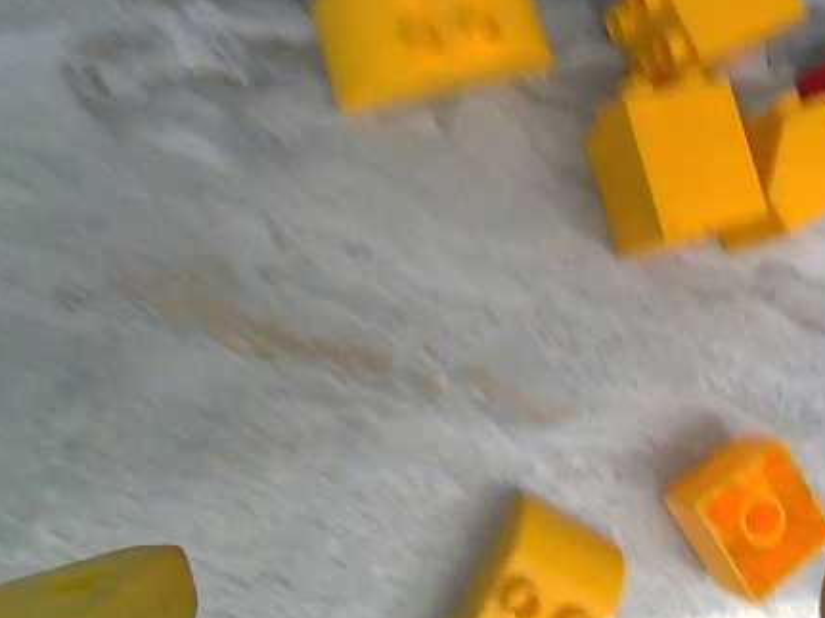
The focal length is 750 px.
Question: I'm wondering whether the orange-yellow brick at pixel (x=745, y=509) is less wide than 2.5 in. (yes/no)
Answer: Yes

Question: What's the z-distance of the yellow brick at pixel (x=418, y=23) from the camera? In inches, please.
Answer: Around 8 in.

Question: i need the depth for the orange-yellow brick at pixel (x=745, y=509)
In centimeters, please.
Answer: The orange-yellow brick at pixel (x=745, y=509) sits about 20 cm away.

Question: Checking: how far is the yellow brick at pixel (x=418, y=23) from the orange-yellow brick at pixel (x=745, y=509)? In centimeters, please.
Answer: roughly 15 cm

